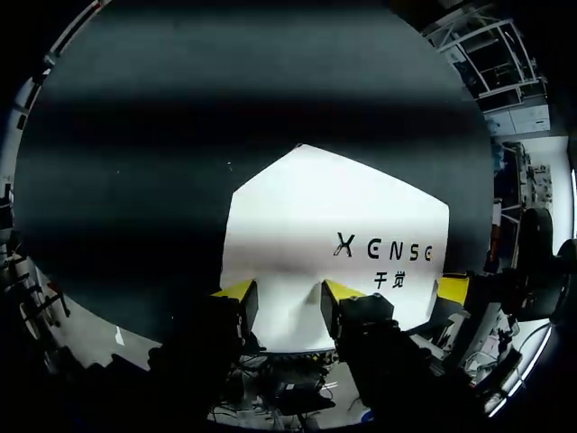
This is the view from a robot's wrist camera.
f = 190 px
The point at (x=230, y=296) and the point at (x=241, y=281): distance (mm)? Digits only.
24

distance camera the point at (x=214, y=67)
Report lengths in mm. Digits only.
129

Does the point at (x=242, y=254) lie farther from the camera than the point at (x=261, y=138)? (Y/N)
N

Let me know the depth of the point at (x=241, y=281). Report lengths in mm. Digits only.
106

